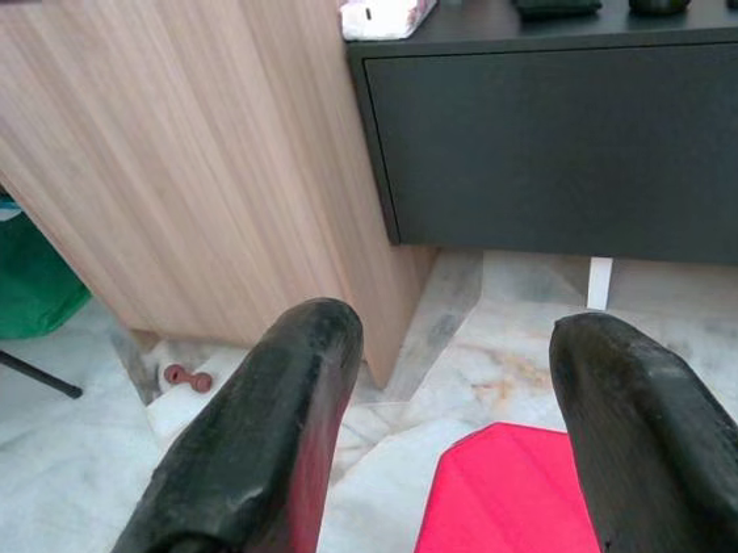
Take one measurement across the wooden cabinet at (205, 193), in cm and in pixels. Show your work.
Physical size ~ 59.7 cm
Opposite edges: (11, 193), (374, 193)
Apparent size = 374 - 11 = 363 px
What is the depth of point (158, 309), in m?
1.011
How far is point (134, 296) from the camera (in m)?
0.998
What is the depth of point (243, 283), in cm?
87.1
